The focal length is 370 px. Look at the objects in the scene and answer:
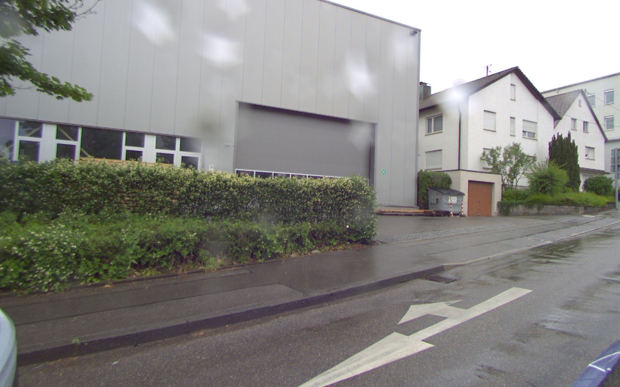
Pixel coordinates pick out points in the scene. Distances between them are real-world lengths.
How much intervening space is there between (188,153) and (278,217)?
9.75 meters

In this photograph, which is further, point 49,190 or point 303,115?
point 303,115

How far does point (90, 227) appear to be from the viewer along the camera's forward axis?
235 inches

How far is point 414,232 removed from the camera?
1149 cm

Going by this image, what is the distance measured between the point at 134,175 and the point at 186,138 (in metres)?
9.98

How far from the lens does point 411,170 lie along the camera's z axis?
22150mm

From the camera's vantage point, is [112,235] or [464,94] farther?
[464,94]

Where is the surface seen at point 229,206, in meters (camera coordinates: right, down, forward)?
(-1.73, 0.26, 8.00)

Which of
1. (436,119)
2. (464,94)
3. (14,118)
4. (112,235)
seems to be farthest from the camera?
(436,119)

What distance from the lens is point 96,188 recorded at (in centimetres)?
673

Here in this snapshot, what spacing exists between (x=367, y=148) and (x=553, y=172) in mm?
11608

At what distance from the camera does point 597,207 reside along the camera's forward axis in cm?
2304

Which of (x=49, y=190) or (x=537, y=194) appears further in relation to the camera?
(x=537, y=194)

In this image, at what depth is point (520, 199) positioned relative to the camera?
23481 mm

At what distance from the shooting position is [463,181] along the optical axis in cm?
2281

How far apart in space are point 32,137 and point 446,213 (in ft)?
63.9

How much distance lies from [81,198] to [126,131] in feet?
31.4

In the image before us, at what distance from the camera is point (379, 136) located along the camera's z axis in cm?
2113

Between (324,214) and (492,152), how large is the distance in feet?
75.4

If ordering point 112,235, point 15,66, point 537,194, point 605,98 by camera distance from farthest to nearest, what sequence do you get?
point 605,98 > point 537,194 > point 15,66 > point 112,235

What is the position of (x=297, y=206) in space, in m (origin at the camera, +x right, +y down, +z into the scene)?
(-0.29, 0.29, 8.57)

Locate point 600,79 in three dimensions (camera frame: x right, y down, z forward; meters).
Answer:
(38.72, -14.76, 50.32)

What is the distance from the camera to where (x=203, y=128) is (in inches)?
661
